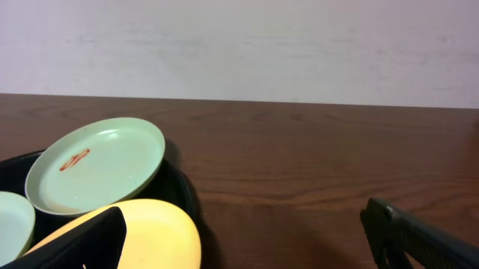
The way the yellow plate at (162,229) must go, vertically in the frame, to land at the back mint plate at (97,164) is up.
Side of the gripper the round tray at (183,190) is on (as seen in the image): left
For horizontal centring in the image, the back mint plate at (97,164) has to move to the right.
